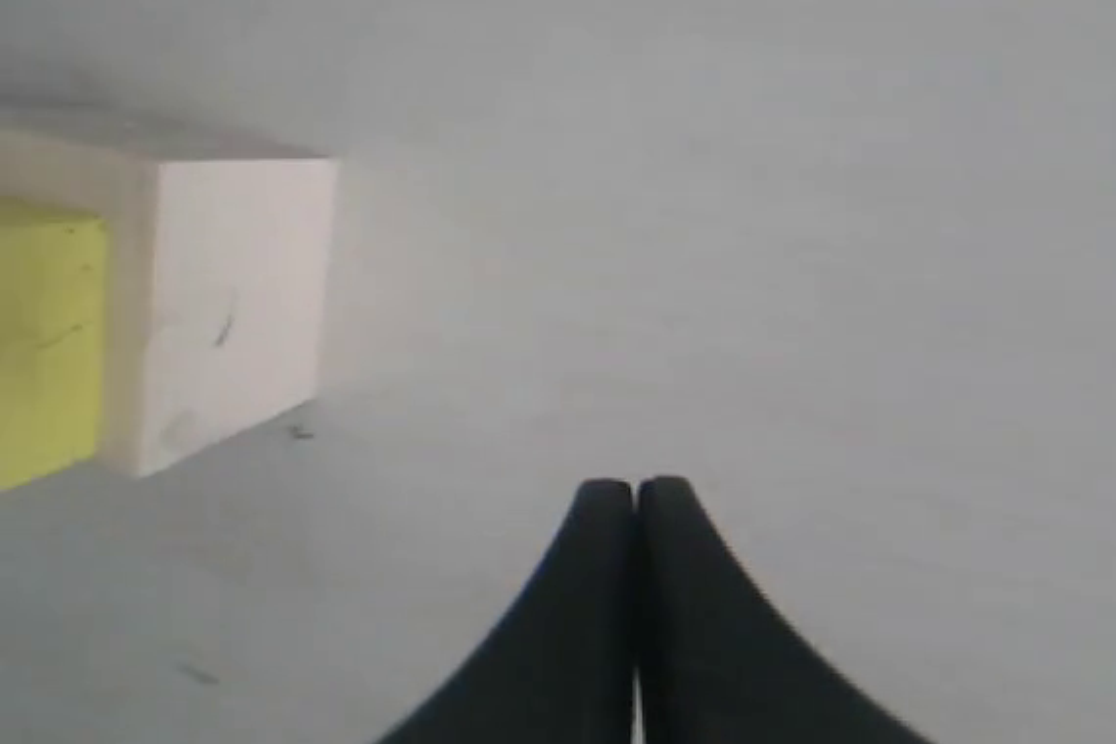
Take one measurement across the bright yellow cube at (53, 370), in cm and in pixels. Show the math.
Real size: about 6.1 cm
Opposite edges: (53, 208), (53, 470)
Apparent size = 470 - 208 = 262 px
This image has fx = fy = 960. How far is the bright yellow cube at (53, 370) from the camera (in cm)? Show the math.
Depth = focal length * real size / apparent size = 960 * 6.1 / 262 = 22.4 cm
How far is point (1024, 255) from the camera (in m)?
0.255
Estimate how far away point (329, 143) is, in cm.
30.3
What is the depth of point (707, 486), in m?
0.285
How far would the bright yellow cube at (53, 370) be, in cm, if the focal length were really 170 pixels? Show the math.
Depth = focal length * real size / apparent size = 170 * 6.1 / 262 = 4.0 cm
